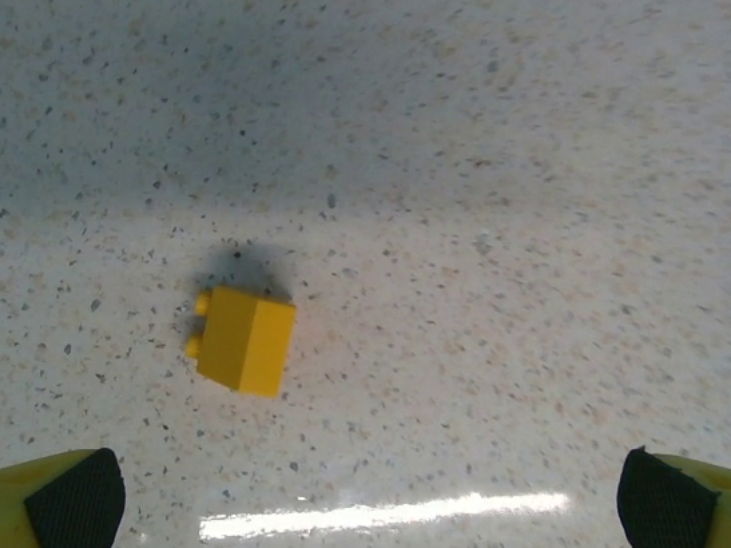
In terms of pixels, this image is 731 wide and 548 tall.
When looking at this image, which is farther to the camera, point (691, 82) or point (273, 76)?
point (691, 82)

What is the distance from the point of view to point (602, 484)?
22.7 centimetres

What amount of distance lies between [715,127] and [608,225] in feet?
0.221

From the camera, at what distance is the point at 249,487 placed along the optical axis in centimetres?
20.0

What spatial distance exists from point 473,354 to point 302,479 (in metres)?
0.085

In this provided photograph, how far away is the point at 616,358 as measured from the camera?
0.226 m

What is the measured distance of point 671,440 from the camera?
23.3 cm

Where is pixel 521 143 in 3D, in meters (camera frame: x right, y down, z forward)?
(0.064, -0.053, 0.215)

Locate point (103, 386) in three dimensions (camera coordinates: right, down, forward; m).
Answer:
(-0.097, 0.042, 0.190)

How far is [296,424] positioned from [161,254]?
0.271 ft

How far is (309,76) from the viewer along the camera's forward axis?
199 mm

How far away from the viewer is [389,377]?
0.208m

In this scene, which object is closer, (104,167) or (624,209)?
(104,167)

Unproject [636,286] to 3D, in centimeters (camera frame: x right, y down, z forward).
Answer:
(11.9, 0.6, 22.7)

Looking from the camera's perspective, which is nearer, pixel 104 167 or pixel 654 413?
pixel 104 167

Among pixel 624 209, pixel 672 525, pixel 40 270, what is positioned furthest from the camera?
pixel 624 209

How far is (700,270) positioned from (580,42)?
0.114 meters

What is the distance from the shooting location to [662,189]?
0.227m

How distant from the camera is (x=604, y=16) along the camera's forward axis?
219mm

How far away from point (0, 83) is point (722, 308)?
0.306 meters

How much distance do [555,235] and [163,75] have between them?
16.6cm

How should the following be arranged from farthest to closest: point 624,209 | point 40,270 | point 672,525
point 624,209 > point 40,270 > point 672,525

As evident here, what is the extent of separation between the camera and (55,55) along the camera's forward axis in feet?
0.601
